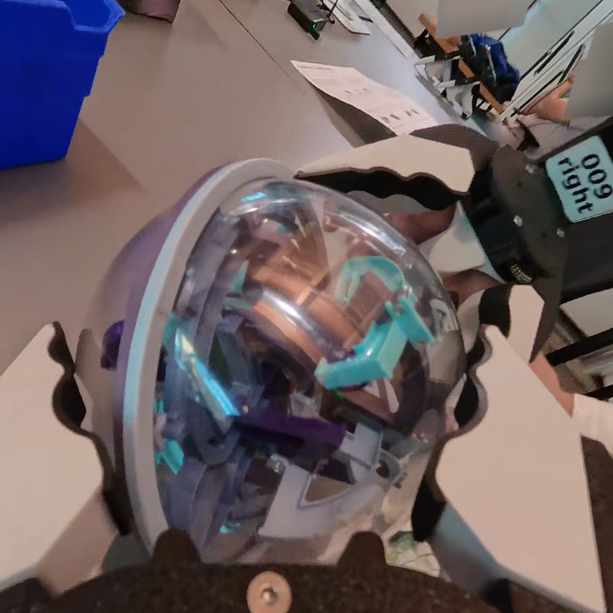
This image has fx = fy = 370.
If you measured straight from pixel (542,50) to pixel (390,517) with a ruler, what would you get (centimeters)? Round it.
685 cm
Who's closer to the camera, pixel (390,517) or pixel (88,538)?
pixel (88,538)
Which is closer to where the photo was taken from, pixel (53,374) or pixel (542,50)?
pixel (53,374)
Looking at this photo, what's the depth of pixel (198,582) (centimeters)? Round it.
5 cm
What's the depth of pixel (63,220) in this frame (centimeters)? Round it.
23 cm
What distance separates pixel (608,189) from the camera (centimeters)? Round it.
21 cm
